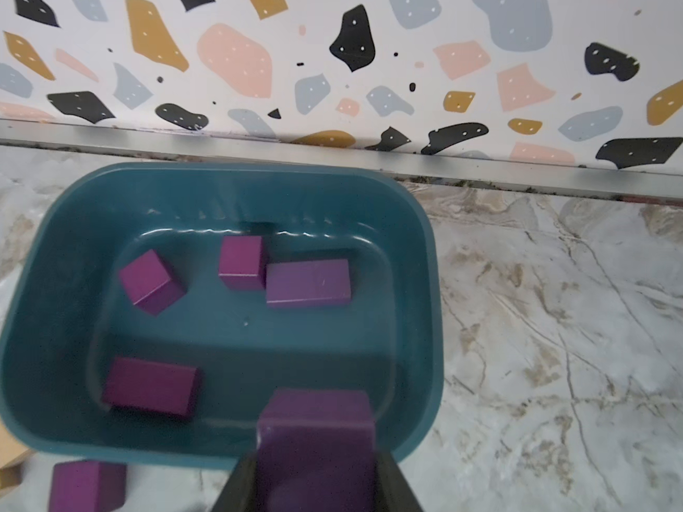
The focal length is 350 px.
Question: the point at [652, 21] further from lens than the point at [589, 190]
Answer: No

Question: Camera-to-dark teal plastic storage bin at [39, 286] range? (Unit: centimeters) No need to be exact.
Answer: Approximately 20 centimetres

Question: How far is the point at [344, 288] from me, looking through this camera? (Unit: centimeters) No need to be exact.
Answer: Approximately 25 centimetres

Question: depth of the point at [253, 360]
(Unit: centimeters) No need to be exact.
Answer: Approximately 24 centimetres

Question: Where along the depth axis is the point at [102, 253], counting from the camera? (Unit: centimeters) No need to be exact.
Answer: Approximately 25 centimetres

Question: Tell me how far into the scene the point at [44, 473] sits, measured from the camera. (Unit: centimeters) No need to be exact.
Answer: Approximately 21 centimetres

Question: Is the point at [63, 493] in excess of 30 centimetres from the lens?
Answer: No

